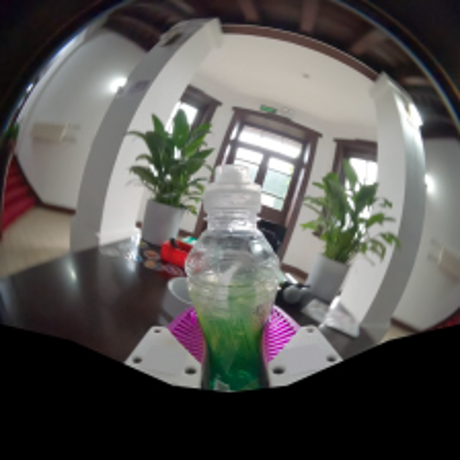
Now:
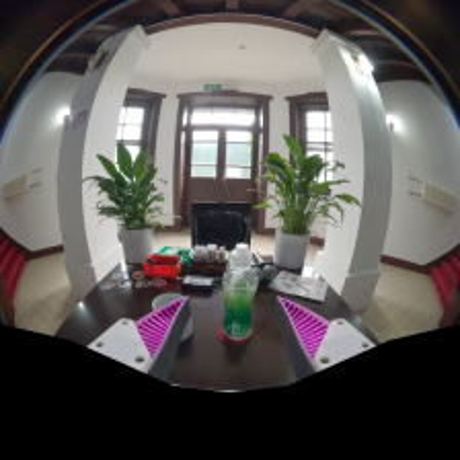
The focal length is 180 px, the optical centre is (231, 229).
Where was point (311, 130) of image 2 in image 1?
hidden
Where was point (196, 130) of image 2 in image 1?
[241, 147]
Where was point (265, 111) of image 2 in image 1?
[312, 148]
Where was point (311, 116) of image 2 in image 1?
[354, 162]
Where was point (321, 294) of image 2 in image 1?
[354, 330]
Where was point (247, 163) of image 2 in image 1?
[282, 194]
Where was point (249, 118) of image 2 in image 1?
[295, 150]
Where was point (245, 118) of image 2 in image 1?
[291, 149]
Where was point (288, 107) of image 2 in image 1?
[334, 149]
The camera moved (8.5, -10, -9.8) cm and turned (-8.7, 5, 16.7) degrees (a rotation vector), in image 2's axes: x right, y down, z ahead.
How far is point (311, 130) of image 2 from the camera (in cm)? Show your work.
In image 1: hidden, so can't triangulate
Depth ≈ 285.1 cm
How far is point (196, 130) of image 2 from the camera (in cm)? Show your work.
In image 1: (241, 147)
Lens distortion: too large to triangulate
Depth ≈ 325.5 cm
